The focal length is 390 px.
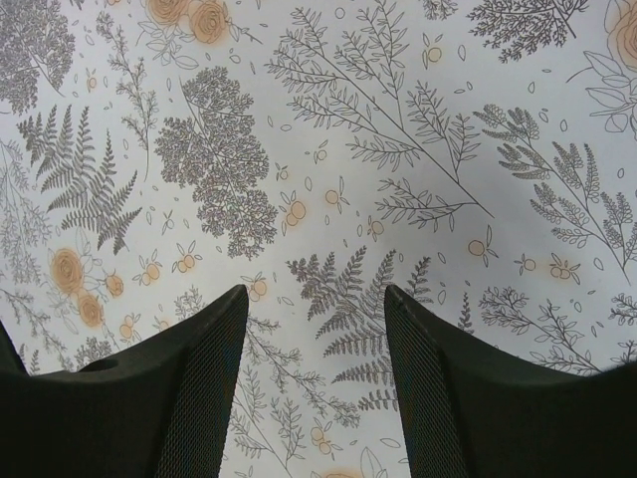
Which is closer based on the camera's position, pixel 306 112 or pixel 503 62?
pixel 503 62

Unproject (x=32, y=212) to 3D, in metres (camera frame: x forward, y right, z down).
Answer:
(0.347, -0.257, -0.028)

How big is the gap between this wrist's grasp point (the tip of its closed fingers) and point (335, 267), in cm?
9.6

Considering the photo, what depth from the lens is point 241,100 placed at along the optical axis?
0.258 metres

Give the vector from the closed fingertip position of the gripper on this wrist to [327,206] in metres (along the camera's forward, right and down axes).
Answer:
(0.094, 0.007, -0.042)

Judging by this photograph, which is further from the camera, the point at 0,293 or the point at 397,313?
the point at 0,293

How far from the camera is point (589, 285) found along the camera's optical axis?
0.195 metres

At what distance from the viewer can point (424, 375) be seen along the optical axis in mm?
93

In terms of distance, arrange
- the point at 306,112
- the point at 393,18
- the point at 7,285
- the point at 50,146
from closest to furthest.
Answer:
the point at 393,18
the point at 306,112
the point at 50,146
the point at 7,285

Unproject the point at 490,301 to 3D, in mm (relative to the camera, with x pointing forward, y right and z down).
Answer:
(213, 94, 32)

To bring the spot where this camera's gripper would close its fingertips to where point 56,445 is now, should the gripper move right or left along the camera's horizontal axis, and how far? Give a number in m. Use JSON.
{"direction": "left", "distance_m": 0.031}

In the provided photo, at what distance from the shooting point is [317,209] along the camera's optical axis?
0.806ft

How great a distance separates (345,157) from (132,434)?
0.198 m

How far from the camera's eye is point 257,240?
0.866ft

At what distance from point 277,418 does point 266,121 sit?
0.663ft

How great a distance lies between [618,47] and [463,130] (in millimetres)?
75

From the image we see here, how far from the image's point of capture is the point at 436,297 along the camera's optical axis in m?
0.224

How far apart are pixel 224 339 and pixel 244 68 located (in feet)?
0.664

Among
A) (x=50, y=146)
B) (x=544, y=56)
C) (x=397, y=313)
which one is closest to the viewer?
(x=397, y=313)

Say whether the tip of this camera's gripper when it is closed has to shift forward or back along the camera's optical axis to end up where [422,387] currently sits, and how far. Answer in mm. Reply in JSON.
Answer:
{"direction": "back", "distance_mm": 54}

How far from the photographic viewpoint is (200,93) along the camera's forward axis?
10.59 inches

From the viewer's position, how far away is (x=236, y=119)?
26.0cm

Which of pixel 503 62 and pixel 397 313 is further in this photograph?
pixel 503 62

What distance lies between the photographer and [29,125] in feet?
1.108

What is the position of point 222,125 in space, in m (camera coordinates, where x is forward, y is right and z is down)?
(0.265, -0.065, -0.080)

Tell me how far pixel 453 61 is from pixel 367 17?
0.185 feet

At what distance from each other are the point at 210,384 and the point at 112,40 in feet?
0.987
